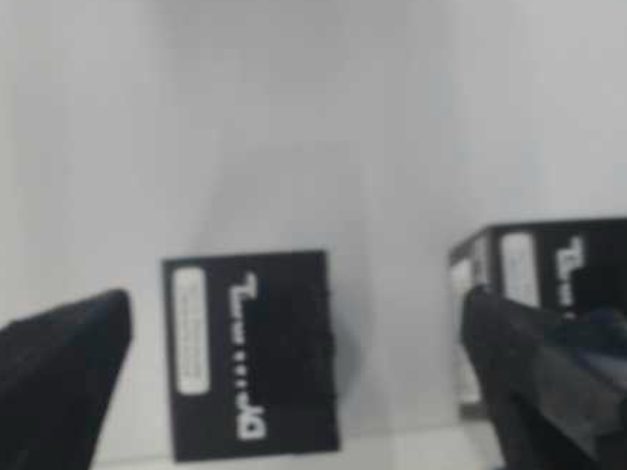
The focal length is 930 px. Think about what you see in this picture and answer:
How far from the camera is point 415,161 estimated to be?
0.323 meters

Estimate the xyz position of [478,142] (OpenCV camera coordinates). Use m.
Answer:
(0.057, -0.032, 0.326)

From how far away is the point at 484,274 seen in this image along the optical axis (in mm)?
273

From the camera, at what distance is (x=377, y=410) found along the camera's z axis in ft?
1.018

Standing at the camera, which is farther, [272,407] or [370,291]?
[370,291]

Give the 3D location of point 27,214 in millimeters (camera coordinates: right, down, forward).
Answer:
(-95, -7, 308)

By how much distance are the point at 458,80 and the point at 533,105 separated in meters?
0.027

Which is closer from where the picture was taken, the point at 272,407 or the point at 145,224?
the point at 272,407

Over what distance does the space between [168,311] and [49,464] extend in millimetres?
134

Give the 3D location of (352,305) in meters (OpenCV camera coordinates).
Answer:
(0.013, 0.024, 0.314)

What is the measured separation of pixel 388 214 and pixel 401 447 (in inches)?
3.11

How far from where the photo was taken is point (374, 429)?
30.9cm

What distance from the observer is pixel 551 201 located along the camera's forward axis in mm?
325

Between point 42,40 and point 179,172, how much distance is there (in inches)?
2.55

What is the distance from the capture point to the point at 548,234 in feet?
0.881

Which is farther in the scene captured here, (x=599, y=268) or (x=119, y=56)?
(x=119, y=56)

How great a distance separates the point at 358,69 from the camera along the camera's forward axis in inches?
12.81

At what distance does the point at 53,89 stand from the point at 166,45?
0.135 ft

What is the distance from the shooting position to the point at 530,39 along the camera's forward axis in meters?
0.333

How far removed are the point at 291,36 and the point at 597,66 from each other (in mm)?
108

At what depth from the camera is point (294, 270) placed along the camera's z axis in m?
0.261
